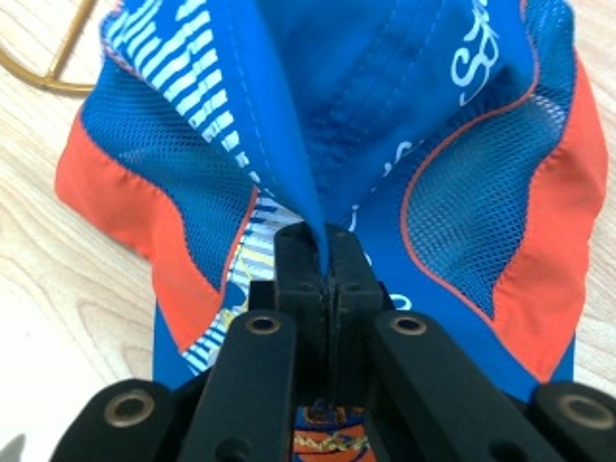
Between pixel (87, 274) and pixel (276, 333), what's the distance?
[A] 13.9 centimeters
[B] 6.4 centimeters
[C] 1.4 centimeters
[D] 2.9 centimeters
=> [A] 13.9 centimeters
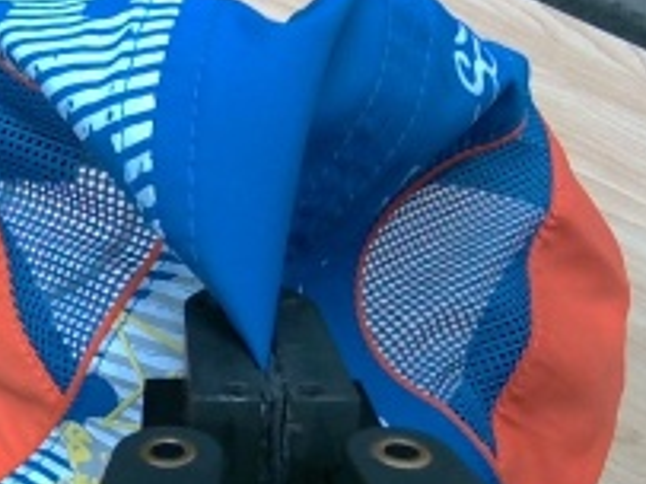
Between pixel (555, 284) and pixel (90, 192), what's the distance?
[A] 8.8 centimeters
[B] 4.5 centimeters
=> [A] 8.8 centimeters
